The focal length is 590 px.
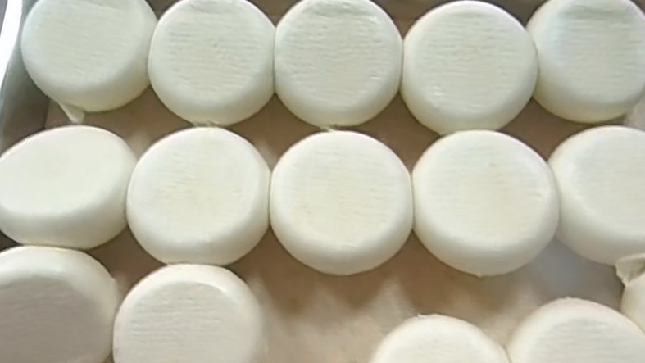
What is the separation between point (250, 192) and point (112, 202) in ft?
0.32

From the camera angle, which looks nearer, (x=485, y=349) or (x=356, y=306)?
(x=485, y=349)

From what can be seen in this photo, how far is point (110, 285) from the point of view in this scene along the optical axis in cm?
40.6

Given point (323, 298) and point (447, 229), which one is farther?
point (323, 298)

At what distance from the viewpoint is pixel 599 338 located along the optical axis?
1.221ft

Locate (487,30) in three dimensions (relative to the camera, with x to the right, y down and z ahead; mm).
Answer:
(123, -113, 437)

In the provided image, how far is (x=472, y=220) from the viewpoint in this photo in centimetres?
40.6

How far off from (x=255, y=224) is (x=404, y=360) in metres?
0.14

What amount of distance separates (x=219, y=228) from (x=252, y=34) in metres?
0.15

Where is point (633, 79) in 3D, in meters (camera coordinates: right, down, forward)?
(0.231, -0.076, 0.434)

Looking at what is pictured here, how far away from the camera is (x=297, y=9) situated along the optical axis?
449mm

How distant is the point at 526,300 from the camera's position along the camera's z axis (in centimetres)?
44.5

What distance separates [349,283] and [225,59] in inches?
7.78

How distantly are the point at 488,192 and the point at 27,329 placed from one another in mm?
320

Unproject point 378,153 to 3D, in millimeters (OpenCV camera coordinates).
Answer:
(40, -20, 423)

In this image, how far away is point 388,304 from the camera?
45.5 centimetres

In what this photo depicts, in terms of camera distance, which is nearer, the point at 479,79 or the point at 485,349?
the point at 485,349

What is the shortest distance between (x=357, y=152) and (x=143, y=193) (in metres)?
0.16

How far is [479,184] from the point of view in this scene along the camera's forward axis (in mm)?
412

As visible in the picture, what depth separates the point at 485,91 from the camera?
43.0 centimetres

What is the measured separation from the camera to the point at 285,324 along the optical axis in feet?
1.48
